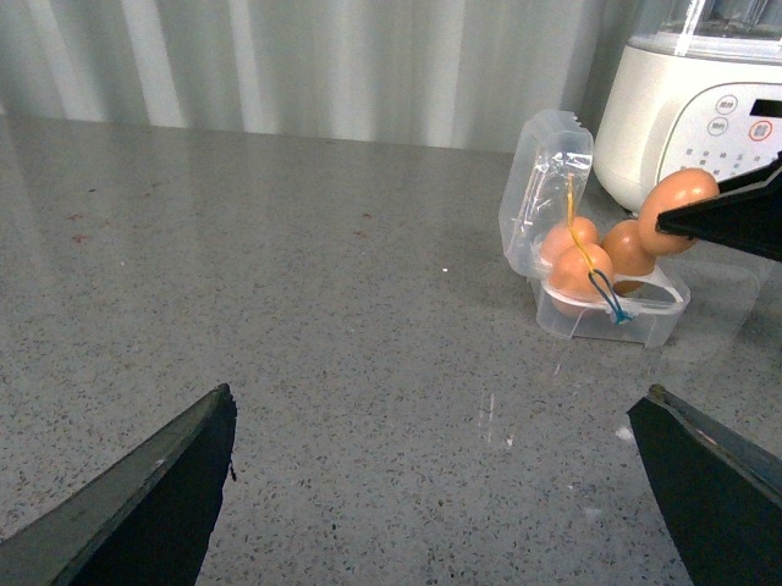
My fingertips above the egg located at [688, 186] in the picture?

No.

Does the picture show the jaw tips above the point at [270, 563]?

Yes.

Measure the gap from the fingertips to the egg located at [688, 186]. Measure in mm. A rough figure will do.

Roughly 261 millimeters.

